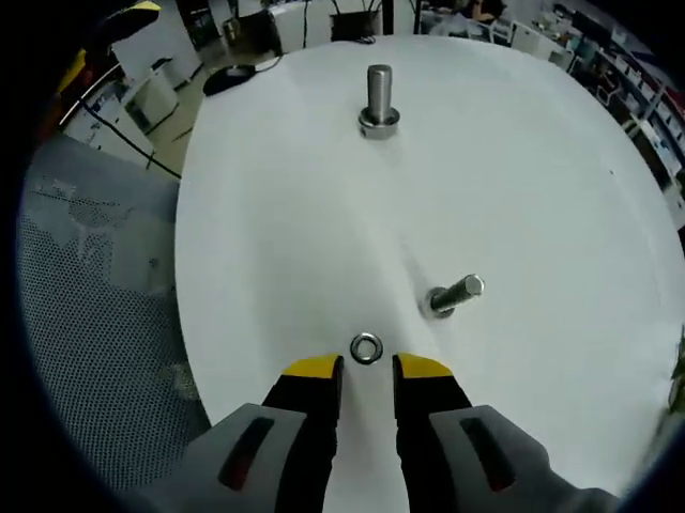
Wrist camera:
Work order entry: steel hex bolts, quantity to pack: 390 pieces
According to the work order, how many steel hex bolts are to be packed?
The work order calls for 390 pieces.
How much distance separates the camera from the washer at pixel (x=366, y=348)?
Its depth is about 12.7 cm.
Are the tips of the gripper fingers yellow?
Yes, they are yellow.
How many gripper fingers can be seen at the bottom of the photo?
There are two gripper fingers.
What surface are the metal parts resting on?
A white tabletop.
